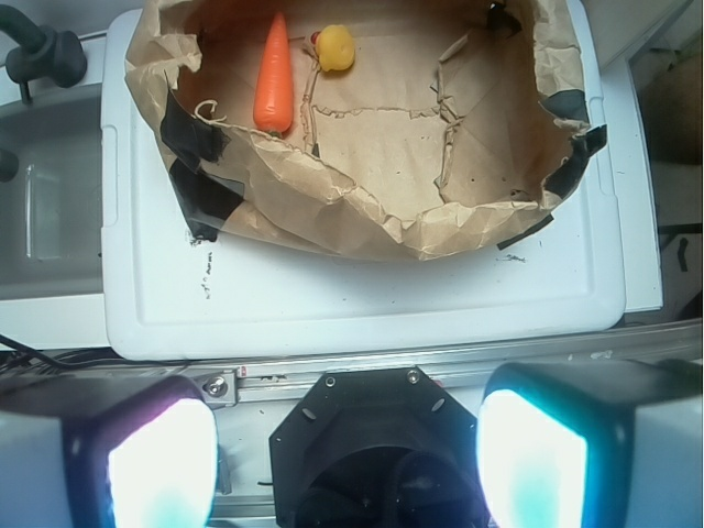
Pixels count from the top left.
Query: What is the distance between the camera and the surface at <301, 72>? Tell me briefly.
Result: It's 285 mm away.
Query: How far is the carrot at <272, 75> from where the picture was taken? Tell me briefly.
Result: Roughly 262 mm.
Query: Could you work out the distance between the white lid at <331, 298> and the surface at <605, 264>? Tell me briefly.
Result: I get 222 mm.
